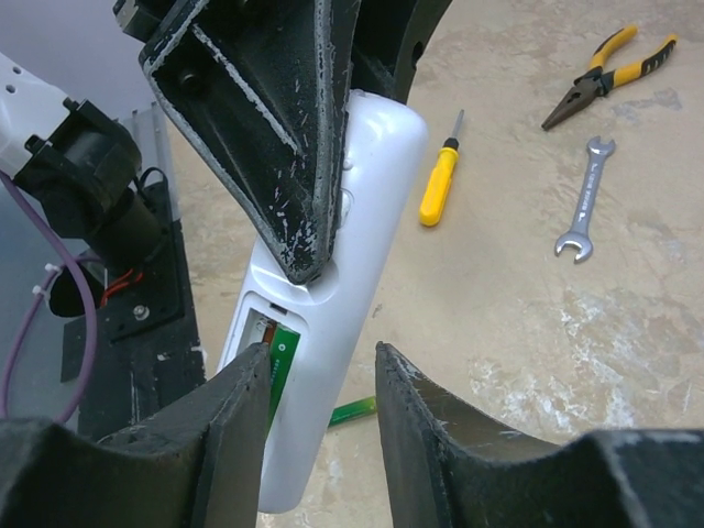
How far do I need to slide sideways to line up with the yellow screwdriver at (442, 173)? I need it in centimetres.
Looks like 9.9 centimetres right.
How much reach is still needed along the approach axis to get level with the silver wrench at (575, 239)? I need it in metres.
Estimated 0.174 metres.
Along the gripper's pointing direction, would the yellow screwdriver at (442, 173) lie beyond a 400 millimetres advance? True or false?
False
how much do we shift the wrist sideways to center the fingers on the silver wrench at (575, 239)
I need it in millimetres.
From here, 183 millimetres right.
